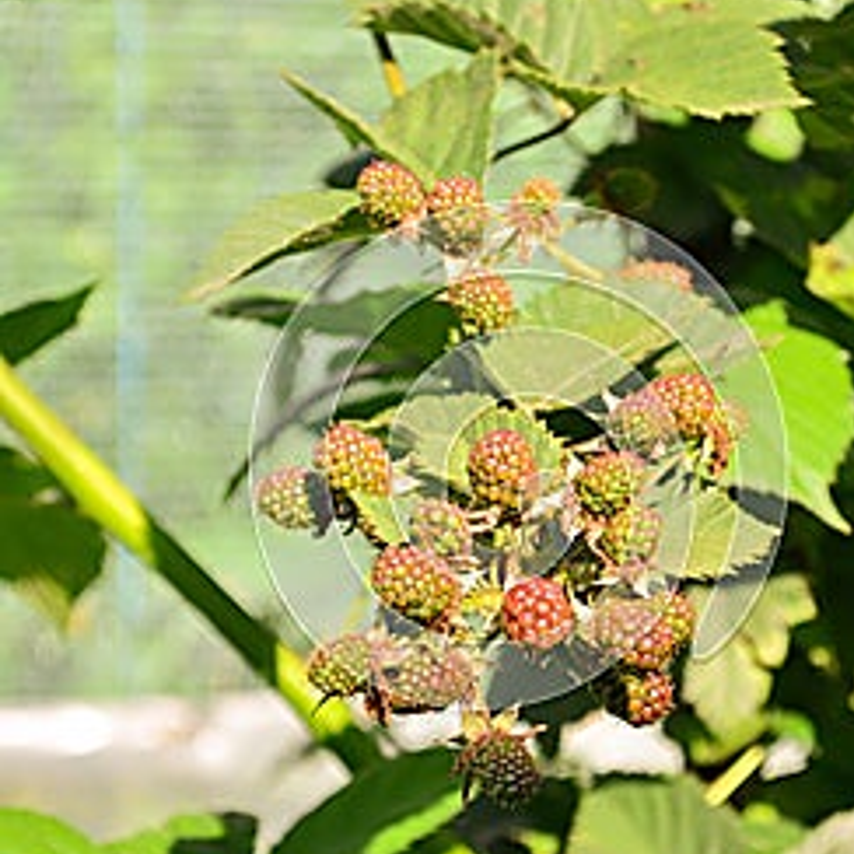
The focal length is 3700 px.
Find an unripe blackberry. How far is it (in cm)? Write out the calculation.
Location: (428, 677)
Opposite edges: (383, 680), (474, 670)
Apparent size = sqrt((474 - 383)^2 + (680 - 670)^2) = 92 px
Actual size: about 1.8 cm
Distance = focal length * actual size / apparent size = 3700 * 1.8 / 92 = 72.4 cm
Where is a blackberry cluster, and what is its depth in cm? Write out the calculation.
Location: (509, 512)
Opposite edges: (502, 204), (516, 799)
Apparent size = sqrt((516 - 502)^2 + (799 - 204)^2) = 595 px
Actual size: about 11.7 cm
Distance = focal length * actual size / apparent size = 3700 * 11.7 / 595 = 72.8 cm
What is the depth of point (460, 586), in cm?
71.7
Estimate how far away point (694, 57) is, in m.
0.95
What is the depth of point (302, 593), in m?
0.75
